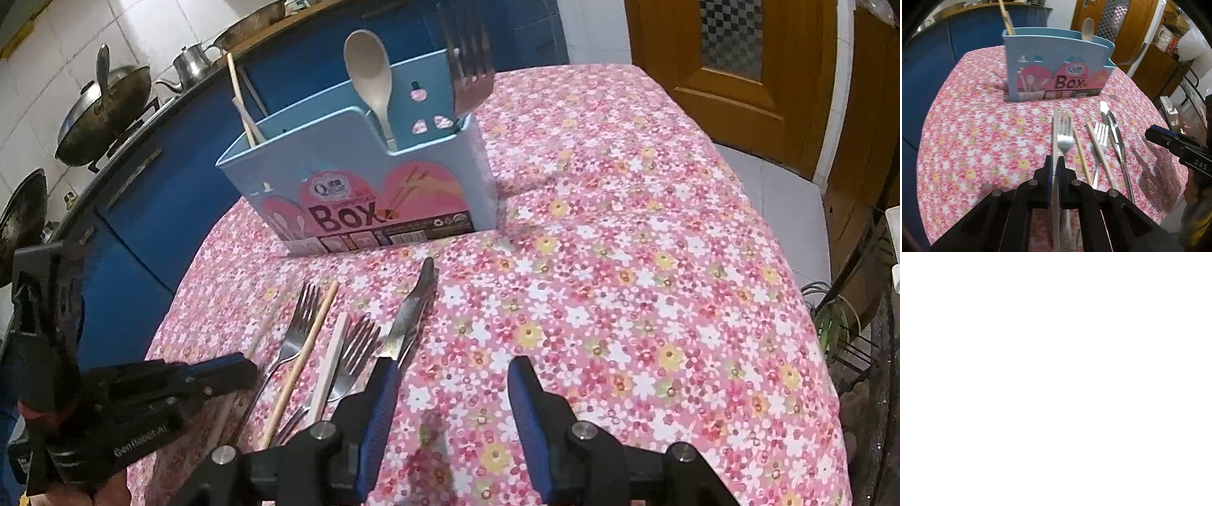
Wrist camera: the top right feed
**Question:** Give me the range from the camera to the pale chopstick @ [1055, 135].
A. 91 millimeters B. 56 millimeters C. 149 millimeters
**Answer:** C. 149 millimeters

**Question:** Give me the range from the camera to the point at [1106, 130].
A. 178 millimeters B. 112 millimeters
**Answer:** A. 178 millimeters

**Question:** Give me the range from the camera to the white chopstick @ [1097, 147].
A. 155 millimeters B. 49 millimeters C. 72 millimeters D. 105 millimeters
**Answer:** A. 155 millimeters

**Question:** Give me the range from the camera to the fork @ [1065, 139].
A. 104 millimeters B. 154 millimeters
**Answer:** B. 154 millimeters

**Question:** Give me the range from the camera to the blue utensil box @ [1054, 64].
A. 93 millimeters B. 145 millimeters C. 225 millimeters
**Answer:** B. 145 millimeters

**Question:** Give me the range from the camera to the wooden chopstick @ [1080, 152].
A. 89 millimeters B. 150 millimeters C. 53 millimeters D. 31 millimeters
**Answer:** B. 150 millimeters

